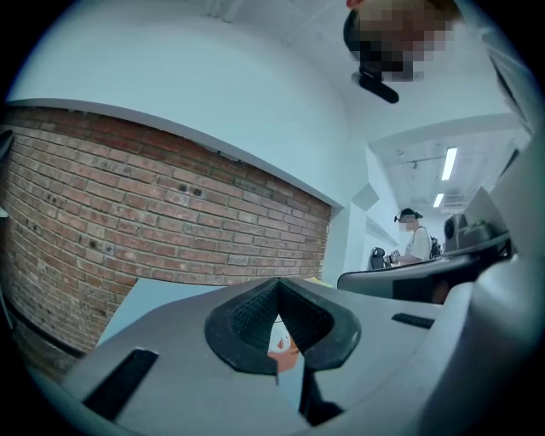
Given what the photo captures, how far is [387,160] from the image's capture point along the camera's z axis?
6.822 ft

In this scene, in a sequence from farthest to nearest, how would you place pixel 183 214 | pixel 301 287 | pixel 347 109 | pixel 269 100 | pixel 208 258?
1. pixel 347 109
2. pixel 269 100
3. pixel 208 258
4. pixel 183 214
5. pixel 301 287

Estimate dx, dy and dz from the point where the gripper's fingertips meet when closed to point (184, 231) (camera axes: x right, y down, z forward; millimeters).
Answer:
(-407, 8, 390)

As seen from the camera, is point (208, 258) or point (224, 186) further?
point (224, 186)

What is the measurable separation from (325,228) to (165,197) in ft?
3.666

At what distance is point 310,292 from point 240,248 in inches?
24.22

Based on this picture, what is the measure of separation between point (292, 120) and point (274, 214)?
0.607 meters

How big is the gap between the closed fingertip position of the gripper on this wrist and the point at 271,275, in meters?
0.711

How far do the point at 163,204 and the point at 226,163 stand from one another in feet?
1.176

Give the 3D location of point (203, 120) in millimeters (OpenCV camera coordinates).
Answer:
(-294, -404, 421)

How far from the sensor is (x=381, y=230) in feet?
6.159

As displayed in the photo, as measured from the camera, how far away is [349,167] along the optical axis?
1035 mm

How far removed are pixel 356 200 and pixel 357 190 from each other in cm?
10.5

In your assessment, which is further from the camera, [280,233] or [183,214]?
[280,233]

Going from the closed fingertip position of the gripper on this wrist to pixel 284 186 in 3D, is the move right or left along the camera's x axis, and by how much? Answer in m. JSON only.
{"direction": "right", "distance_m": 0.058}

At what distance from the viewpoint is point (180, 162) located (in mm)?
486

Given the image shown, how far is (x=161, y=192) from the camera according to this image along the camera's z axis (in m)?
0.444

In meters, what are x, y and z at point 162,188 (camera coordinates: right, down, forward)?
(-0.485, -0.125, 0.446)

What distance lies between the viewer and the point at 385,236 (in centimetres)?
226.5

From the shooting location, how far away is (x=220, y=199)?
598 millimetres

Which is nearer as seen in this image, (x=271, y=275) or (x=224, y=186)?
(x=224, y=186)

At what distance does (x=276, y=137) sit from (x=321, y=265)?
1.018 m

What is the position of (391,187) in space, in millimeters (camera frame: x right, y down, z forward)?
(2968, -757, 2574)

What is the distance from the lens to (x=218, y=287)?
559 millimetres

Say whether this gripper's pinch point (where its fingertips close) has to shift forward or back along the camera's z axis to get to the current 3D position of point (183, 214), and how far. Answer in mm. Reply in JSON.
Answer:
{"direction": "forward", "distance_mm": 389}

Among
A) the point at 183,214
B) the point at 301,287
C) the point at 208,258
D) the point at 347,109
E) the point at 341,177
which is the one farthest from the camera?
the point at 347,109

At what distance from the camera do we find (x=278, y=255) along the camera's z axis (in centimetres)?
78.4
